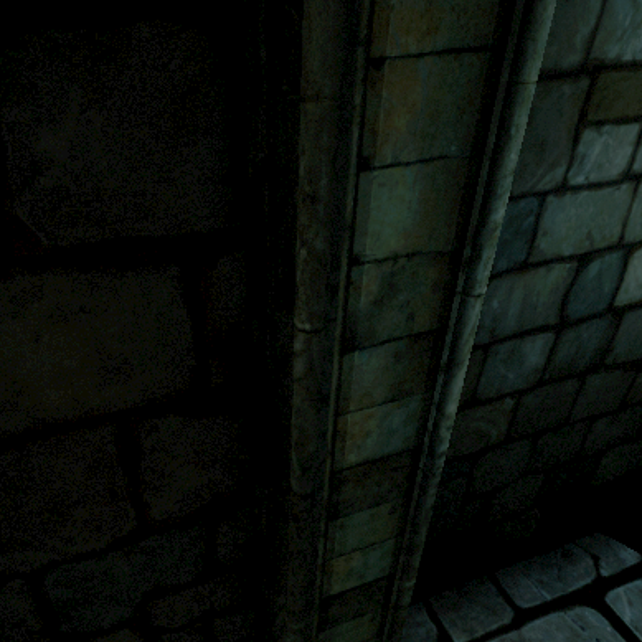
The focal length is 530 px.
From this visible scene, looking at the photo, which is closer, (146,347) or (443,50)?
(443,50)

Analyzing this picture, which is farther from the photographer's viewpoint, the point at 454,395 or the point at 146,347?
the point at 454,395

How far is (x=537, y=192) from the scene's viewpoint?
1.83 meters

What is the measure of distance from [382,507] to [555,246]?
44.0 inches

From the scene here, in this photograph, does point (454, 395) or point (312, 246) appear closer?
point (312, 246)

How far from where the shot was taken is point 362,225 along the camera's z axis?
114cm

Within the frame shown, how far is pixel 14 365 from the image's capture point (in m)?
1.21

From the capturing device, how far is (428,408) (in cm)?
160

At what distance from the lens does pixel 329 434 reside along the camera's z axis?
1477 mm

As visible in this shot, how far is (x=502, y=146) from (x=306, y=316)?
56 cm

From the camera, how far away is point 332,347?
4.26ft

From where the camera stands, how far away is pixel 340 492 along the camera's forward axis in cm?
165

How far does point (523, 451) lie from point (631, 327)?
751 mm

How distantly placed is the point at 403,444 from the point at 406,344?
389 mm

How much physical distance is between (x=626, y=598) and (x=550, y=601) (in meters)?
0.44

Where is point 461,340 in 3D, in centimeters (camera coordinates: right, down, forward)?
(36, 4, 146)

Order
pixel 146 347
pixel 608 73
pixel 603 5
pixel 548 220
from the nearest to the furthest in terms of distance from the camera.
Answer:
pixel 146 347 < pixel 603 5 < pixel 608 73 < pixel 548 220

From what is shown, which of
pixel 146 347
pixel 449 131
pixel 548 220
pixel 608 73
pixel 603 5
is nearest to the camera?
pixel 449 131

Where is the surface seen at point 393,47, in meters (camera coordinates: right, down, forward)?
(0.13, -0.50, 0.95)

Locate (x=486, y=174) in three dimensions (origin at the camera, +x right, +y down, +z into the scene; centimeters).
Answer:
(36, -33, 120)

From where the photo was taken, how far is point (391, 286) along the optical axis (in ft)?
4.17

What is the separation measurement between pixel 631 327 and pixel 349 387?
172cm

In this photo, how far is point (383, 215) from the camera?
115 cm
